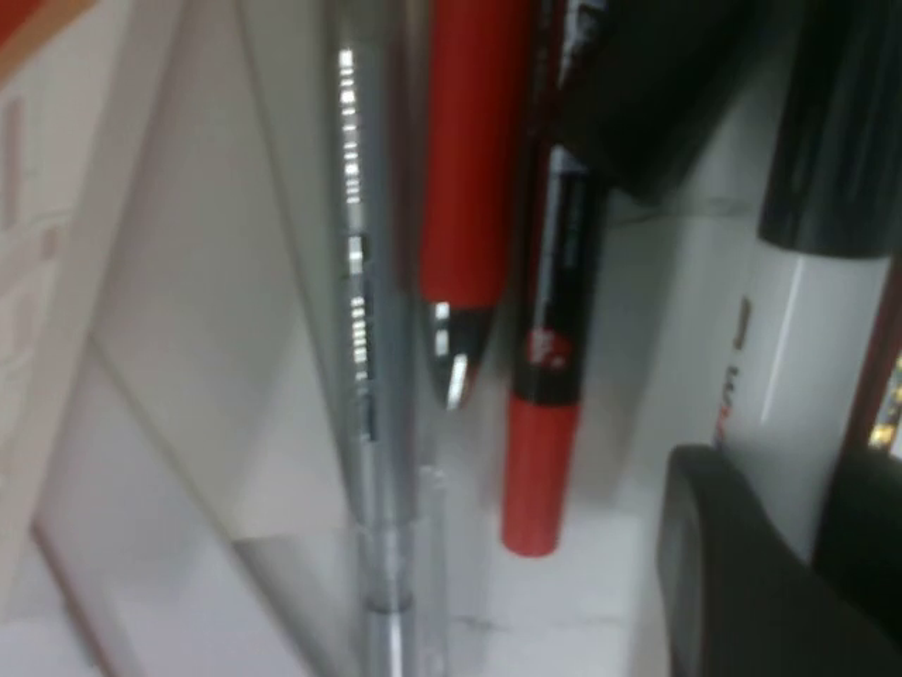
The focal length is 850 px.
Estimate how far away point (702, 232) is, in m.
0.118
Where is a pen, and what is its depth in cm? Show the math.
Location: (481, 38)
Edge pixels: (426, 201), (513, 205)
Span in the image = sqrt((513 - 426)**2 + (205 - 201)**2) = 87 px
Physical span ~ 1.1 cm
Distance = focal length * physical span / span in the image = 850 * 1.1 / 87 = 10.7 cm
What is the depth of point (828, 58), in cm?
9.6
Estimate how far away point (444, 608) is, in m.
0.144
